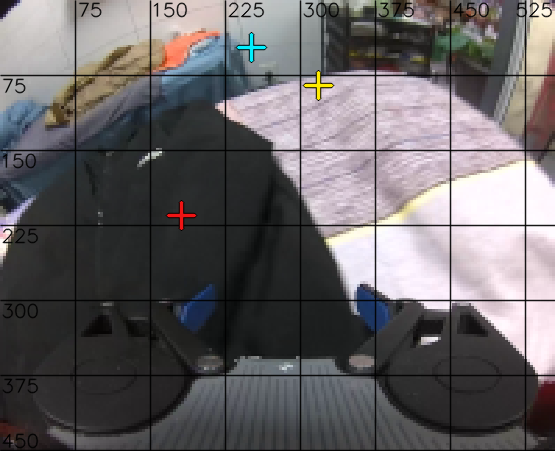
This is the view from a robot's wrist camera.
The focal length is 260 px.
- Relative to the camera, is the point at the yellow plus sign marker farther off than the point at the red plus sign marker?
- yes
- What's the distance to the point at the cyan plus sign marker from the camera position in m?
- 1.105 m
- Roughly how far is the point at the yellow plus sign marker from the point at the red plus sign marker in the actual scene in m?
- 0.368 m
